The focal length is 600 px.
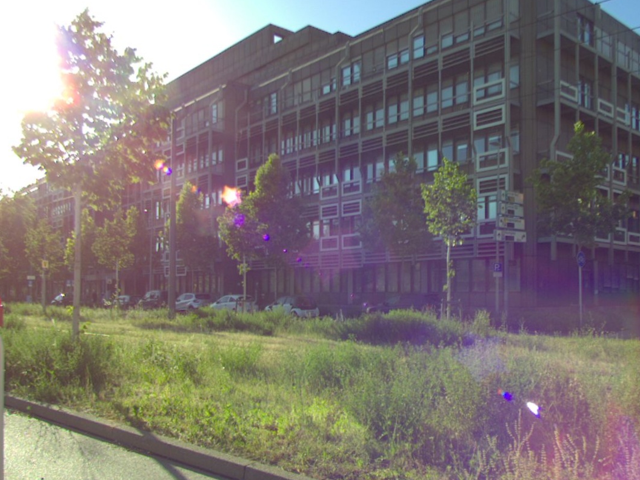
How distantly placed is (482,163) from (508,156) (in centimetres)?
284

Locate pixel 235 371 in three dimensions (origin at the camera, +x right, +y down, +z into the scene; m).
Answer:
(-1.40, 2.13, 10.02)

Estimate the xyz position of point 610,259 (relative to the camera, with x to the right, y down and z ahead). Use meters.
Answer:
(19.30, 1.24, 39.75)

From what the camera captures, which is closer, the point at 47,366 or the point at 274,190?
the point at 47,366

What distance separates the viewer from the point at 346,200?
152 feet

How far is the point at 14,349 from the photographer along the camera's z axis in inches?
355

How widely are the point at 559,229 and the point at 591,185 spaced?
98.4 inches

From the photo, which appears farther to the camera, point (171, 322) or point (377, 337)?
point (171, 322)

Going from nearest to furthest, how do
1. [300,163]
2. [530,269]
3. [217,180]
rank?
1. [530,269]
2. [300,163]
3. [217,180]

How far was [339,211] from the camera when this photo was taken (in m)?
46.9

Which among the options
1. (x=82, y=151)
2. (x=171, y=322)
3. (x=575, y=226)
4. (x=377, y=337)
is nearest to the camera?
(x=82, y=151)

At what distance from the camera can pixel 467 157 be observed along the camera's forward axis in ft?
130

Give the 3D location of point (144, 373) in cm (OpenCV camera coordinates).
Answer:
(-276, 204, 947)

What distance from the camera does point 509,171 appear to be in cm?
3568

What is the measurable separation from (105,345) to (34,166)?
2.92 m

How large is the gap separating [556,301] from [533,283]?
288cm

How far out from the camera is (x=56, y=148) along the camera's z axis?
9.89 metres

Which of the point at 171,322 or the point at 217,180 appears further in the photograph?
the point at 217,180

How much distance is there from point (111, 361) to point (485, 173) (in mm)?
30849

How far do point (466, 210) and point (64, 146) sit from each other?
37.1ft

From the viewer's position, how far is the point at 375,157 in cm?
4602

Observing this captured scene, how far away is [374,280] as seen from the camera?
5238cm

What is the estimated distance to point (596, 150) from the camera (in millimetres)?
25854
